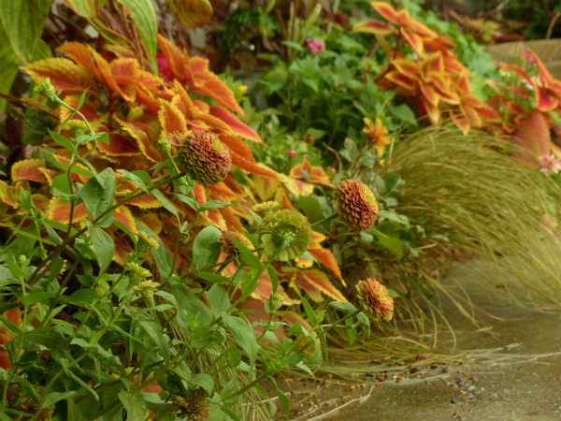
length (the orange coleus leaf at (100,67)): 10.0 centimetres
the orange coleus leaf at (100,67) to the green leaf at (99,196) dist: 33.8 centimetres
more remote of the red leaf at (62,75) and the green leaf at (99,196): The red leaf
